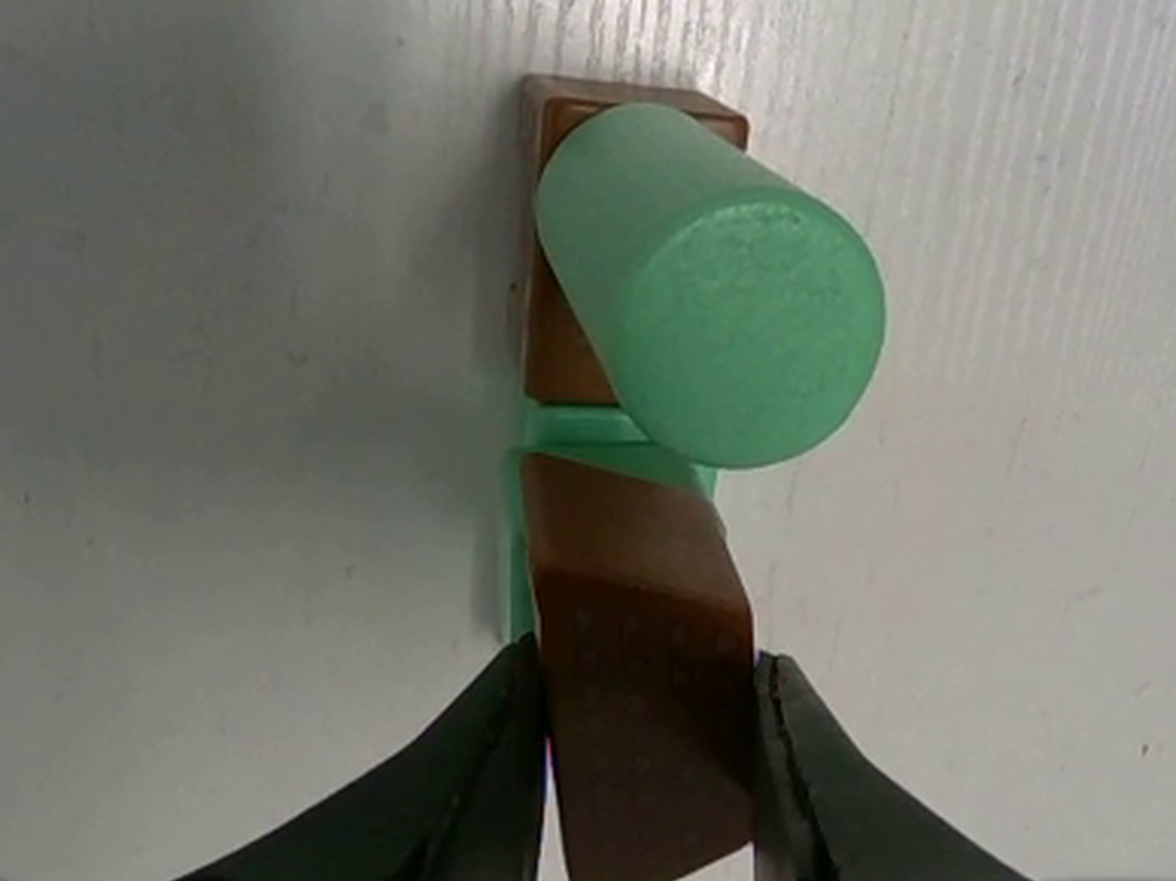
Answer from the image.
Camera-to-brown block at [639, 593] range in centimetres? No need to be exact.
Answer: About 13 cm.
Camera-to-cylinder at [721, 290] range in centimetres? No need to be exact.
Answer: About 12 cm.
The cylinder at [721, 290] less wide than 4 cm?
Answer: Yes.
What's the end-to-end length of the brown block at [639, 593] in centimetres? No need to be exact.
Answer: About 5 cm.
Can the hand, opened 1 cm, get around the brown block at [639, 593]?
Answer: No.
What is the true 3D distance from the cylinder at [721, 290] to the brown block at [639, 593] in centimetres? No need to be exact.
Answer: About 3 cm.
